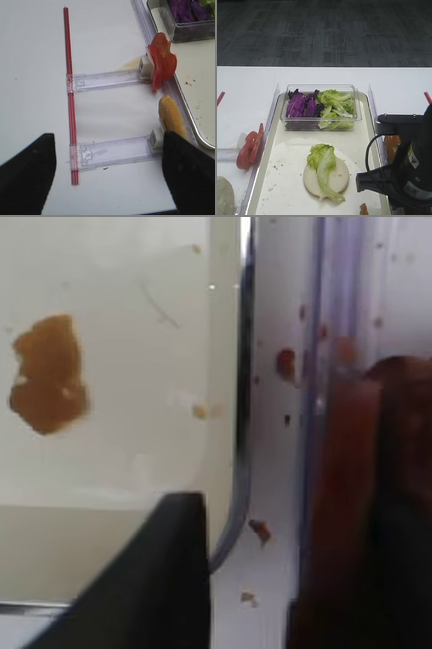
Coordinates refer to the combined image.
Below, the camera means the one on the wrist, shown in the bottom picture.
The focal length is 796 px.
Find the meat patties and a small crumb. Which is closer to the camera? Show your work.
Meat patties: at (336, 574), depth ≈ 10.9 cm
Small crumb: at (46, 372), depth ≈ 17.0 cm
Compare the depths: 10.9 < 17.0
Closer: meat patties
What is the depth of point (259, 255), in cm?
16.4
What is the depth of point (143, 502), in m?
0.18
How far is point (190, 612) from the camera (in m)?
0.10
